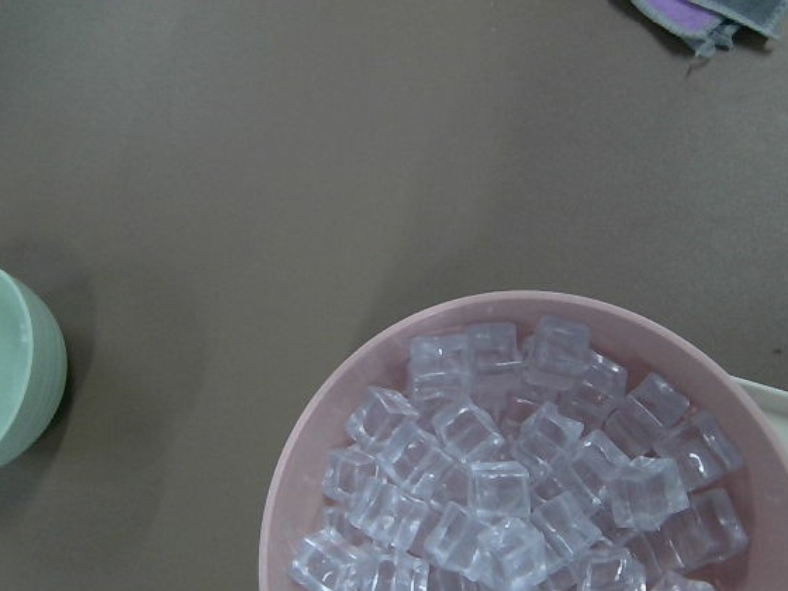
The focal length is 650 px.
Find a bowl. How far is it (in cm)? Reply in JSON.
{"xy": [13, 348], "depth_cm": 42.4}
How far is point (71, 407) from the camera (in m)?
0.414
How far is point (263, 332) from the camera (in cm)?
39.0
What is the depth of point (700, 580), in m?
0.266
